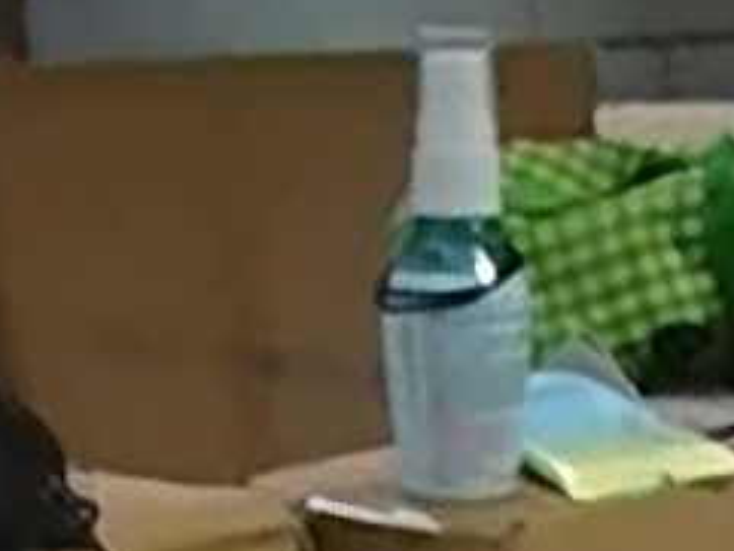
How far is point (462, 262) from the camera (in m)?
0.58
